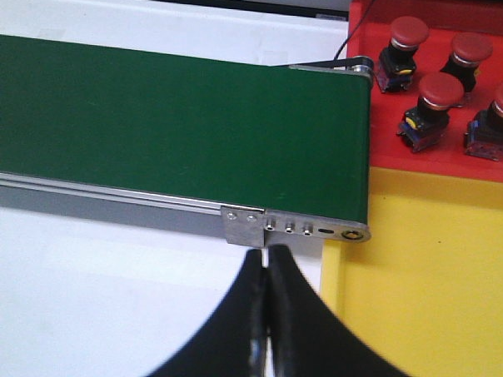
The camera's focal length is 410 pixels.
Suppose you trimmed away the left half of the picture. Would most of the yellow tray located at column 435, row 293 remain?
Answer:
yes
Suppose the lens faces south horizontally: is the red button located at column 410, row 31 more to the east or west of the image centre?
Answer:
west
